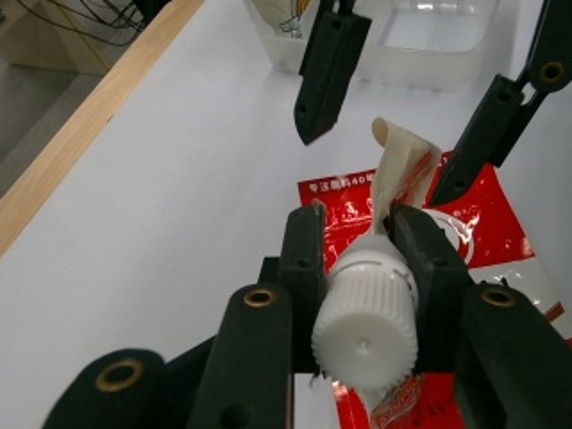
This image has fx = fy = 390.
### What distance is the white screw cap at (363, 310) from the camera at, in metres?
~0.072 metres

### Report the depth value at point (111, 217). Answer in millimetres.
~374 millimetres

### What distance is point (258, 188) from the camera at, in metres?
~0.350 metres

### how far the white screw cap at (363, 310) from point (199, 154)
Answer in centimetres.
~34.2 centimetres

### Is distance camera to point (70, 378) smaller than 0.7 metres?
Yes

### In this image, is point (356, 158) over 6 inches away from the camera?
Yes

